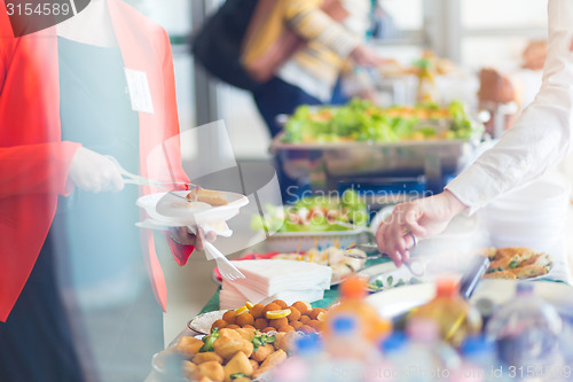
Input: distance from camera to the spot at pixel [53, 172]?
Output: 1.753 m
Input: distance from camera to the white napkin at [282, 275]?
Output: 1.931 m
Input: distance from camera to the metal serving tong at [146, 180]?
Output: 1.835 m
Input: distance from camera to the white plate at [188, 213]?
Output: 1.729 m
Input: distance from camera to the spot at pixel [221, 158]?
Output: 1.800 m
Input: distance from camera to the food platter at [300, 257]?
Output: 2.264 m
